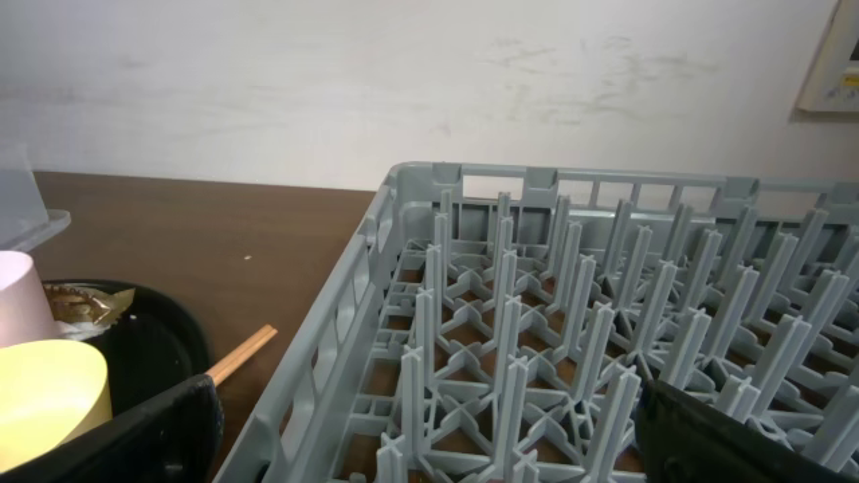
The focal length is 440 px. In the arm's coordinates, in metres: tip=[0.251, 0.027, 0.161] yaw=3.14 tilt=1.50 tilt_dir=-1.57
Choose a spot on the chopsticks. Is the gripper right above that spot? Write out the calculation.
Chopsticks: at (242, 352)
Where the gripper would land: below the image
Error right in the image ≈ -0.130 m
Error up in the image ≈ 0.163 m
Image right, in the arm's axes = (cos(yaw), sin(yaw)) = (cos(3.14), sin(3.14)) = (-1.000, 0.002)
Image up, in the arm's axes = (-sin(yaw), cos(yaw)) = (-0.002, -1.000)
Move = error right × image right + error up × image up = -0.130 × (-1.000, 0.002) + 0.163 × (-0.002, -1.000) = (0.130, -0.163) m
Target = tip + move = (0.251, 0.027) + (0.130, -0.163) = (0.381, -0.136) m
Distance to move = √(0.130² + (-0.163)²) = 0.208 m
Lined up (within 0.02 m)? 0.208 ≥ 0.02, so no
